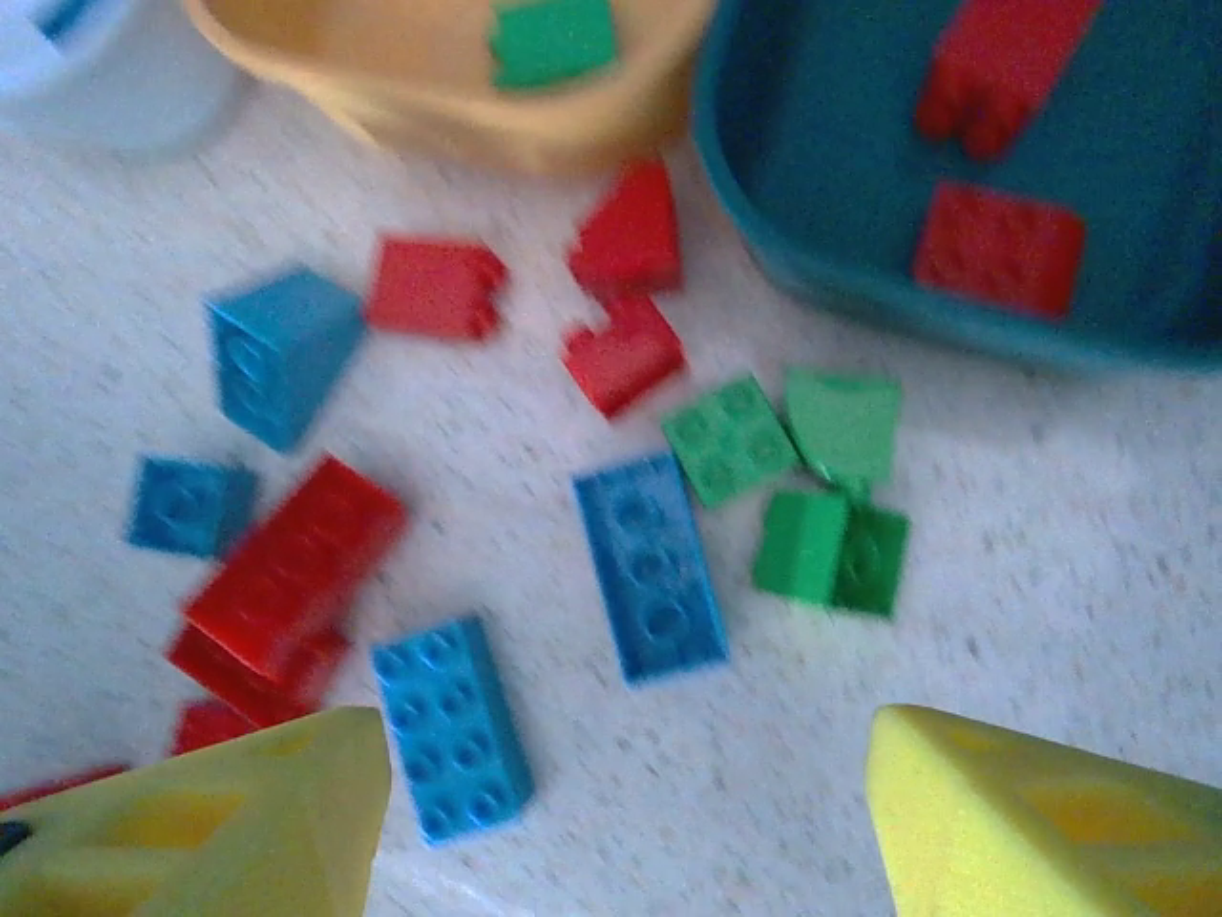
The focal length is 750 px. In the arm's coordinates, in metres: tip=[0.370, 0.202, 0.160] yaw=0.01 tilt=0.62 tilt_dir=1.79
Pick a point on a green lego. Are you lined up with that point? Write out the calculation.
Green lego: at (545, 42)
Going straight down, the gripper lands at: (688, 647)
Offset right in the picture ≈ -0.041 m
Offset up in the picture ≈ 0.192 m
Picture right, in the arm's axes = (cos(yaw), sin(yaw)) = (cos(0.01), sin(0.01)) = (1.000, 0.010)
Picture up, in the arm's axes = (-sin(yaw), cos(yaw)) = (-0.010, 1.000)
Move = offset right · picture right + offset up · picture up = -0.041 · (1.000, 0.010) + 0.192 · (-0.010, 1.000) = (-0.043, 0.192) m
New position = tip + move = (0.370, 0.202) + (-0.043, 0.192) = (0.327, 0.394) m
Length of the move = √((-0.043)² + 0.192²) = 0.197 m
Lined up (within 0.02 m)? 0.197 ≥ 0.02, so no
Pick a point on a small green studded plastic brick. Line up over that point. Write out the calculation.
Small green studded plastic brick: at (728, 438)
Going straight down, the gripper lands at: (688, 647)
Offset right in the picture ≈ 0.014 m
Offset up in the picture ≈ 0.061 m
Picture right, in the arm's axes = (cos(yaw), sin(yaw)) = (cos(0.01), sin(0.01)) = (1.000, 0.010)
Picture up, in the arm's axes = (-sin(yaw), cos(yaw)) = (-0.010, 1.000)
Move = offset right · picture right + offset up · picture up = 0.014 · (1.000, 0.010) + 0.061 · (-0.010, 1.000) = (0.013, 0.061) m
New position = tip + move = (0.370, 0.202) + (0.013, 0.061) = (0.383, 0.263) m
Length of the move = √(0.013² + 0.061²) = 0.062 m
Lined up to begin with (within 0.02 m)? 0.062 ≥ 0.02, so no
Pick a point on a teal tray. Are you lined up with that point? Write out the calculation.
Teal tray: at (821, 167)
Going straight down, the gripper lands at: (688, 647)
Offset right in the picture ≈ 0.047 m
Offset up in the picture ≈ 0.151 m
Picture right, in the arm's axes = (cos(yaw), sin(yaw)) = (cos(0.01), sin(0.01)) = (1.000, 0.010)
Picture up, in the arm's axes = (-sin(yaw), cos(yaw)) = (-0.010, 1.000)
Move = offset right · picture right + offset up · picture up = 0.047 · (1.000, 0.010) + 0.151 · (-0.010, 1.000) = (0.045, 0.151) m
New position = tip + move = (0.370, 0.202) + (0.045, 0.151) = (0.415, 0.353) m
Length of the move = √(0.045² + 0.151²) = 0.158 m
Lined up (within 0.02 m)? 0.158 ≥ 0.02, so no
